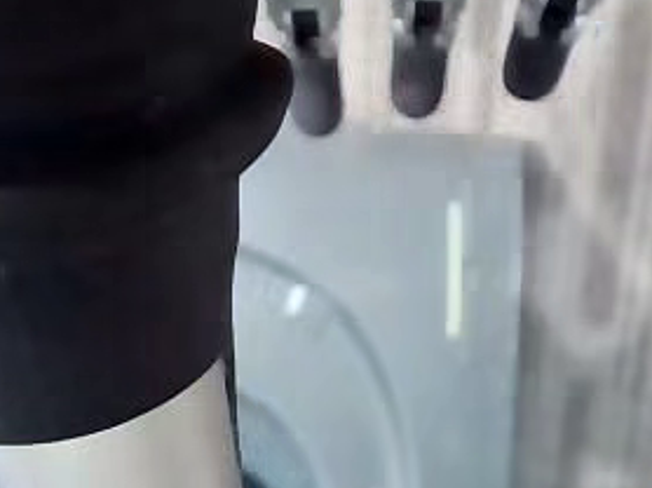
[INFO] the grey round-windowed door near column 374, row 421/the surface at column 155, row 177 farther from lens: grey round-windowed door near column 374, row 421
